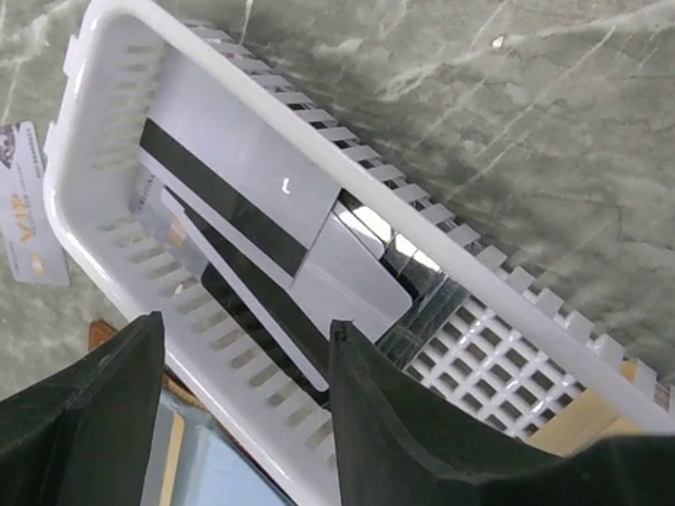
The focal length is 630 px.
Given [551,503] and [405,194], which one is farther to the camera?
[405,194]

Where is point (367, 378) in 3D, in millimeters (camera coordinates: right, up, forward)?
(5, -20, 102)

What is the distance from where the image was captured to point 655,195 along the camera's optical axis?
16.8cm

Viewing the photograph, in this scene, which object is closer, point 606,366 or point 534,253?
point 606,366

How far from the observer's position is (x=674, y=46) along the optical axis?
0.157 m

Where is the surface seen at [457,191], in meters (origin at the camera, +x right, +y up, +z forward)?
(0.035, 0.019, 0.194)

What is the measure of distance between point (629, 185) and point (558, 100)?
0.029 metres

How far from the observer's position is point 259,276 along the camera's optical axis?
224 millimetres

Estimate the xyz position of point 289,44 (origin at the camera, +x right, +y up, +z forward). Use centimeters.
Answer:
(-1.6, 7.0, 20.8)

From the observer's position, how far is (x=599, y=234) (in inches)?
6.99

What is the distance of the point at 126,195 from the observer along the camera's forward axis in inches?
9.96

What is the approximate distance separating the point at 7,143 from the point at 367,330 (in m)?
0.222

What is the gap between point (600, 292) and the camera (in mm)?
182

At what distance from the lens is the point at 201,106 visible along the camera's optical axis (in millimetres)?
219

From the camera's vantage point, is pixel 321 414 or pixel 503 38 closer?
pixel 503 38

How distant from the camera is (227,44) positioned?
0.687ft

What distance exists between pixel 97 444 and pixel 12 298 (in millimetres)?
308

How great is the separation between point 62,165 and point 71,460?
17.9 cm

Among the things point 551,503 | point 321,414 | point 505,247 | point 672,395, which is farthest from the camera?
point 321,414

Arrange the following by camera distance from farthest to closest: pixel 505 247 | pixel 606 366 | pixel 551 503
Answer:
pixel 505 247, pixel 606 366, pixel 551 503

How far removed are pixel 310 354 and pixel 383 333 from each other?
0.032 metres

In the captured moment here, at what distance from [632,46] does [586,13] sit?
1.4 cm

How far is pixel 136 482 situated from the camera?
0.353 ft
